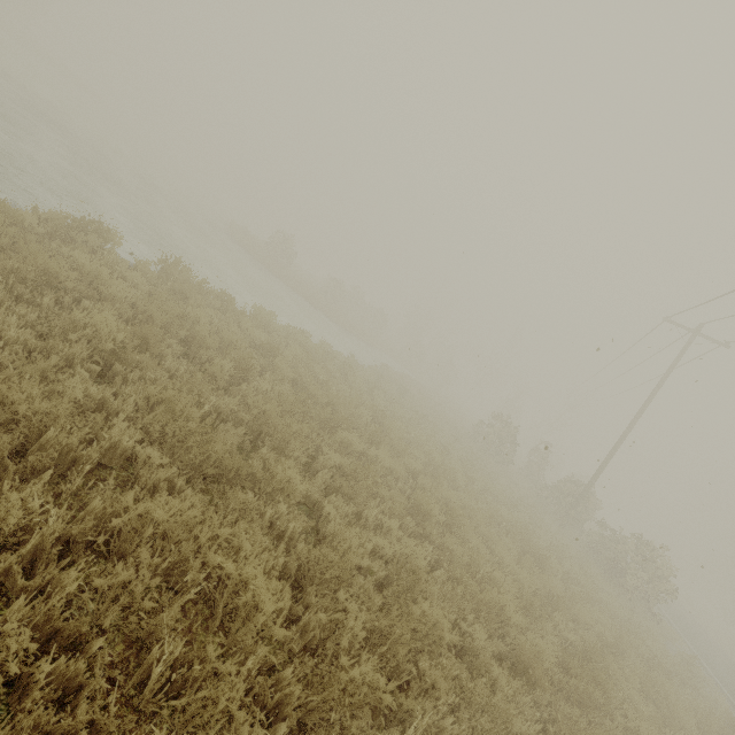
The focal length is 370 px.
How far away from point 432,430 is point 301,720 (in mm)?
12397

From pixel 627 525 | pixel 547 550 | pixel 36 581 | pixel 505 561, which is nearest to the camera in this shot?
pixel 36 581

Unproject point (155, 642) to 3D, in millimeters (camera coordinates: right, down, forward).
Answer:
(-1500, 1947, 2602)

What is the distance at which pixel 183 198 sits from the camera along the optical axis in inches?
1051

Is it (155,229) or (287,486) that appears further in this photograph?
(155,229)

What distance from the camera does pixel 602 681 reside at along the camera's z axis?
6.23 meters

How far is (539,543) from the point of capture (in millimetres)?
12398

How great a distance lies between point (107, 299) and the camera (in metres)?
6.03

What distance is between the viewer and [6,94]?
47.8 ft

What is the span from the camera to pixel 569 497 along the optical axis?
18641 mm

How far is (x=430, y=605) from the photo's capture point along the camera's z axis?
195 inches

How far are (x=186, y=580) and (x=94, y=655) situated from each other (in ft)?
2.63

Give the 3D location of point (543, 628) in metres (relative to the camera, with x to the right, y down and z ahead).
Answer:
(3.39, 5.03, 7.07)

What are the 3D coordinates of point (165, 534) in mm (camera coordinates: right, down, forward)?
(-1785, 1480, 3254)

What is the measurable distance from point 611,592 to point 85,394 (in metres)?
17.2

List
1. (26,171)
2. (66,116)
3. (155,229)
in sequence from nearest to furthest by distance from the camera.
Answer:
(26,171), (155,229), (66,116)

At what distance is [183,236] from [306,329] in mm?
6822

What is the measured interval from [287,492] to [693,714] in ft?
36.3

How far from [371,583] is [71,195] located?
12680mm

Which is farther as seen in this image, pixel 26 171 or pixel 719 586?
pixel 719 586

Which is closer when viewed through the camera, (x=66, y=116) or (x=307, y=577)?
(x=307, y=577)

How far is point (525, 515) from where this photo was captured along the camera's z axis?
1370 cm
